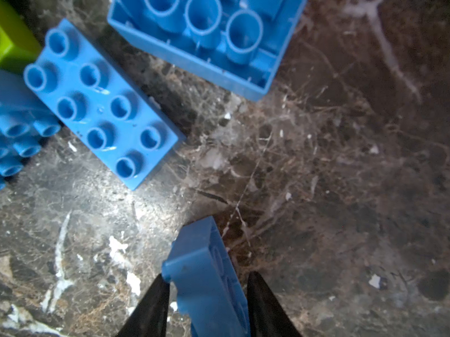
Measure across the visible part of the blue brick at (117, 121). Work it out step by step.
Real size ~ 6.5 cm
Endpoints: (44, 48), (158, 162)
Size in pixels = sqrt((158 - 44)**2 + (162 - 48)**2) = 161 px
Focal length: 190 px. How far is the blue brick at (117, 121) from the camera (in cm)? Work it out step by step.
Distance from the camera = focal length * real size / size in pixels = 190 * 6.5 / 161 = 7.7 cm
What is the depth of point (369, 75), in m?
0.086
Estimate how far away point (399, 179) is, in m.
0.093
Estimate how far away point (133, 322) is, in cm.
6.2
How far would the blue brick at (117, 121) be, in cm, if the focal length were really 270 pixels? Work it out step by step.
Distance from the camera = focal length * real size / size in pixels = 270 * 6.5 / 161 = 10.9 cm
